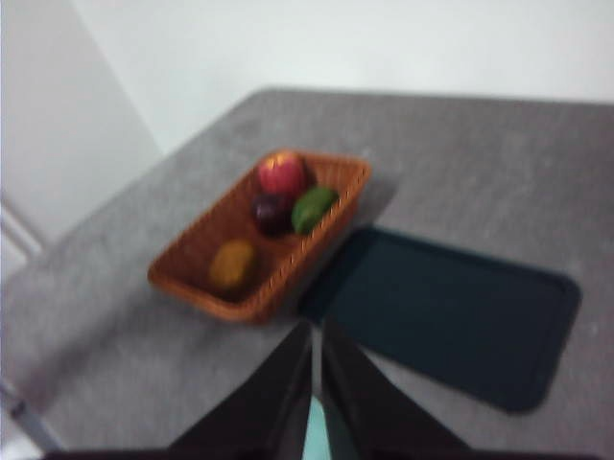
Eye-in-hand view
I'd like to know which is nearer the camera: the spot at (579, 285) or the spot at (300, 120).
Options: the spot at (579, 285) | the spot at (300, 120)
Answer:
the spot at (579, 285)
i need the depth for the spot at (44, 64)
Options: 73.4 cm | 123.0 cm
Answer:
123.0 cm
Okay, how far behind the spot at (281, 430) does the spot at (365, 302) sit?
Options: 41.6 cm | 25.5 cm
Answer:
41.6 cm
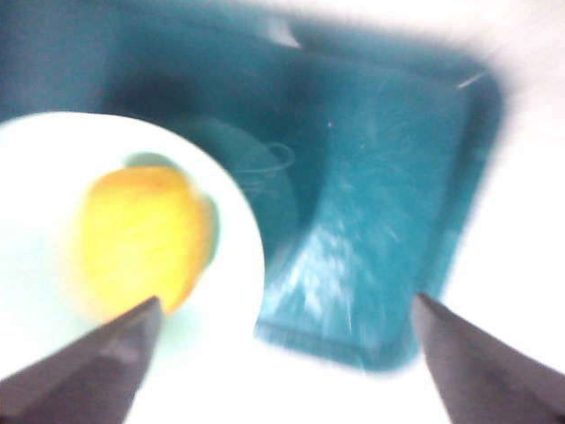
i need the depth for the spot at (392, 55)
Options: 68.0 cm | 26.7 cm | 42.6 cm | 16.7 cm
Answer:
16.7 cm
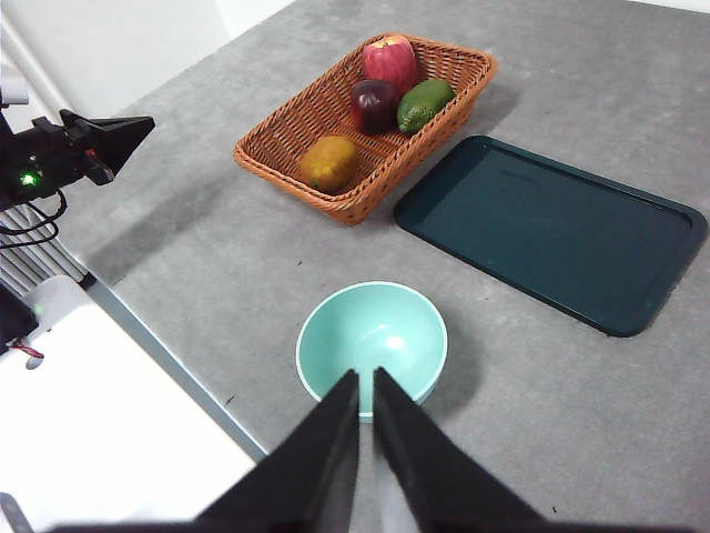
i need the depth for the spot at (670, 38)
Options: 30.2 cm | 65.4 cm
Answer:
65.4 cm
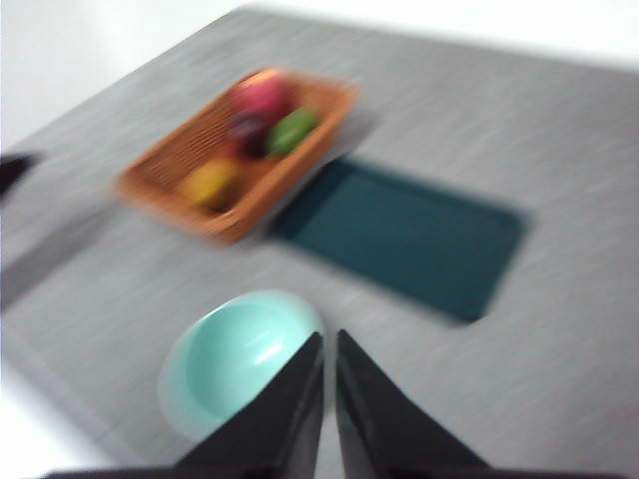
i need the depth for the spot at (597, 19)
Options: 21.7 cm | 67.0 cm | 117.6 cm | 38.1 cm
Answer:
67.0 cm
